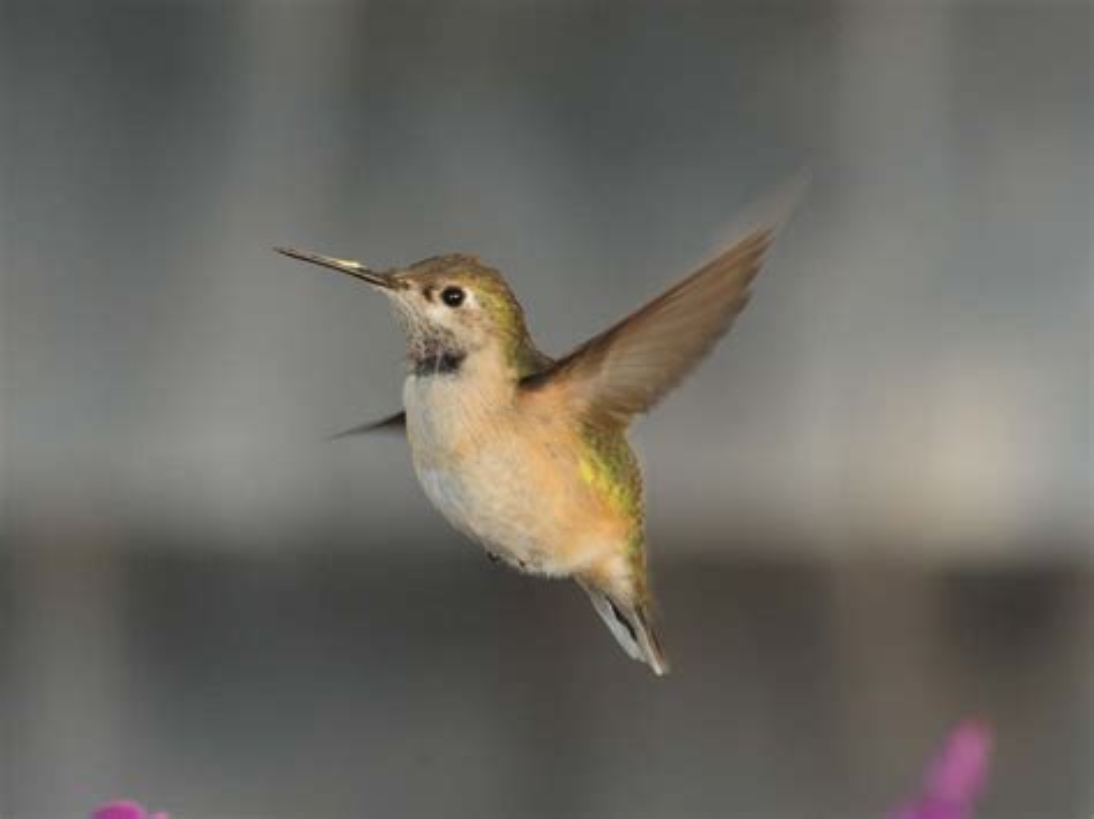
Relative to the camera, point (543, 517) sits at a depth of 47.9 centimeters.
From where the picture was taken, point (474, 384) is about 46.9 centimeters away.
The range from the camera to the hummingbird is 48.5 centimeters.
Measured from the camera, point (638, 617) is 51.6 centimeters away.
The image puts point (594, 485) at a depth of 49.9 centimeters.
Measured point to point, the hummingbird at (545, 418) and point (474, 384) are 2.0 centimeters apart.
